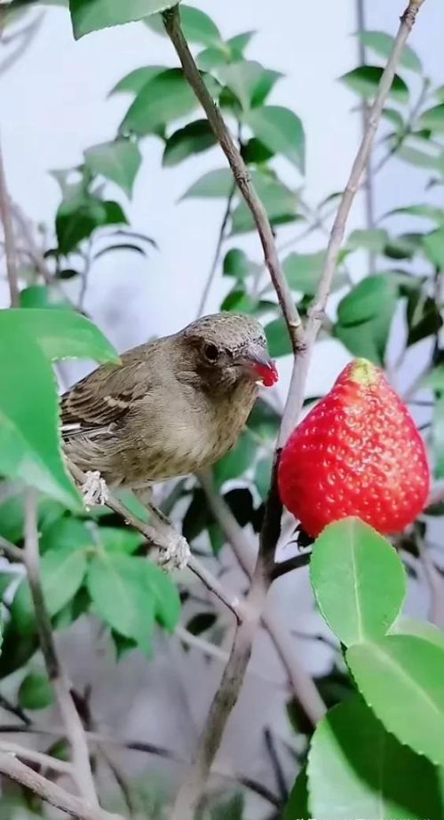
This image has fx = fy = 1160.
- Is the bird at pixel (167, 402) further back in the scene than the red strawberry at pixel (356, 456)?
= yes
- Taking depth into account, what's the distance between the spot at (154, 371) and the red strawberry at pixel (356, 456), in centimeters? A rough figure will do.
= 11
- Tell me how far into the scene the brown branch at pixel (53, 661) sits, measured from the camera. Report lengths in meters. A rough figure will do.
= 0.40
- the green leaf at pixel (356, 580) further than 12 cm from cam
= yes
